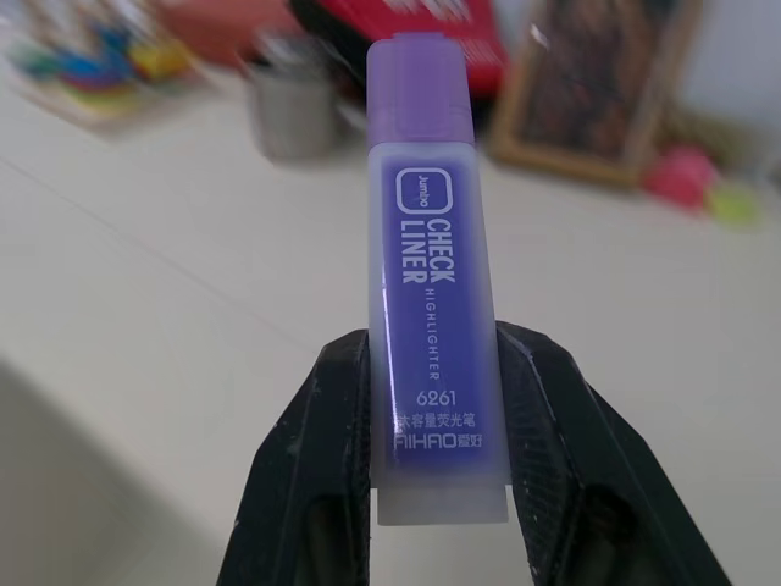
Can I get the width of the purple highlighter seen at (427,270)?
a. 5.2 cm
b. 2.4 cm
b
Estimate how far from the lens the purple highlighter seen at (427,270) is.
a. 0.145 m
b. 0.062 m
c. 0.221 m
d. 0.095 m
d
